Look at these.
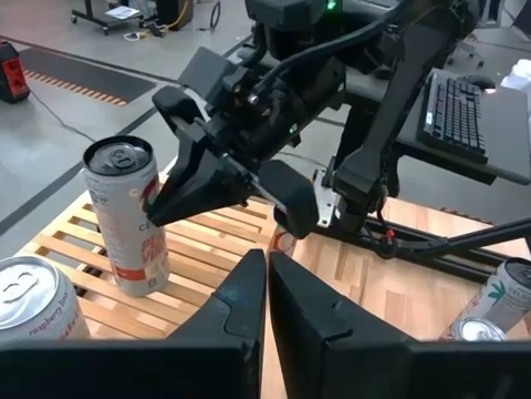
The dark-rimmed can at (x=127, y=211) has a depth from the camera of 0.288 m.
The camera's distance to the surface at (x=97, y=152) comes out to 0.282 m.
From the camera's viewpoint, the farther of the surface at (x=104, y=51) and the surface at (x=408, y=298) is the surface at (x=104, y=51).
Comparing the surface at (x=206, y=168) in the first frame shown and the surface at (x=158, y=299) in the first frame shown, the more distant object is the surface at (x=158, y=299) in the first frame shown.
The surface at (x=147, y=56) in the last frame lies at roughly 3.450 m from the camera.
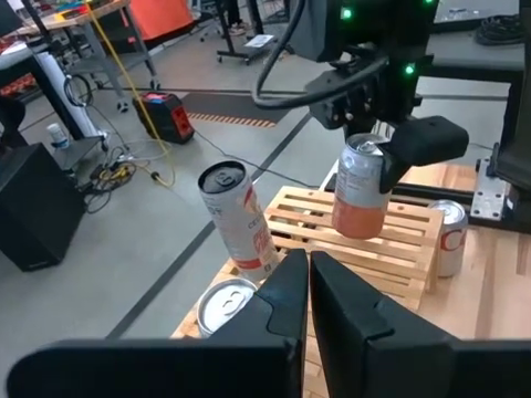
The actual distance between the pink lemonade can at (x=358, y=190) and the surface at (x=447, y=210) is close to 0.216 m.
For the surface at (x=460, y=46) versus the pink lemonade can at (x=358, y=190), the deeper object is the surface at (x=460, y=46).
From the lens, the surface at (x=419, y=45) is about 0.311 m away.
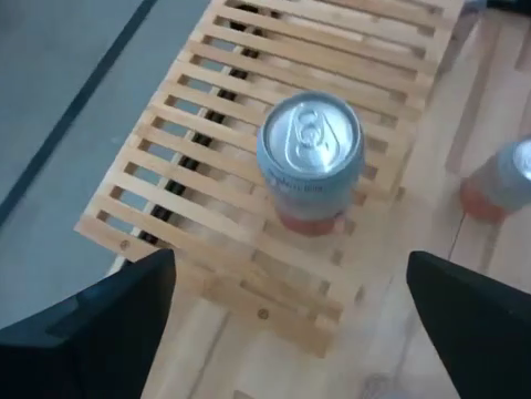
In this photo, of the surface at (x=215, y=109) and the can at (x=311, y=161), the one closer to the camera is the can at (x=311, y=161).
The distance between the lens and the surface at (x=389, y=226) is 0.464 m.
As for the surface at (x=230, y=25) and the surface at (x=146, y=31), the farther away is the surface at (x=146, y=31).
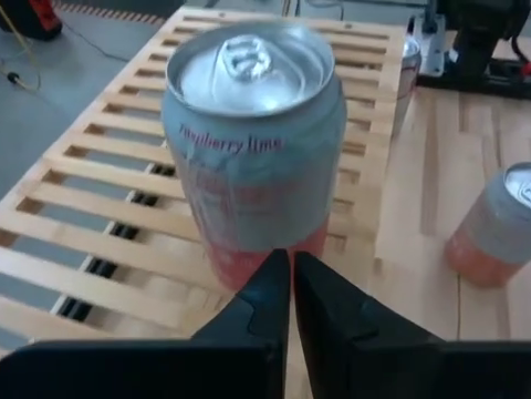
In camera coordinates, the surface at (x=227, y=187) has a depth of 0.116 m.
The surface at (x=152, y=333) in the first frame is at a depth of 0.324 m.
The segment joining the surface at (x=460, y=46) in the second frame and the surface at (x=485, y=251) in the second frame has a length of 0.597 m.
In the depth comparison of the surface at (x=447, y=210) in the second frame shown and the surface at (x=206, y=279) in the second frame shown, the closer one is the surface at (x=447, y=210) in the second frame shown.
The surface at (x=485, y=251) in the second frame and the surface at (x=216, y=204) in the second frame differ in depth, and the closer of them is the surface at (x=216, y=204) in the second frame.
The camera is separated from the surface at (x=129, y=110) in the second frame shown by 4.131 m.
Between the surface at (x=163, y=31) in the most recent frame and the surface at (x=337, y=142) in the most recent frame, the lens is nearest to the surface at (x=337, y=142) in the most recent frame.
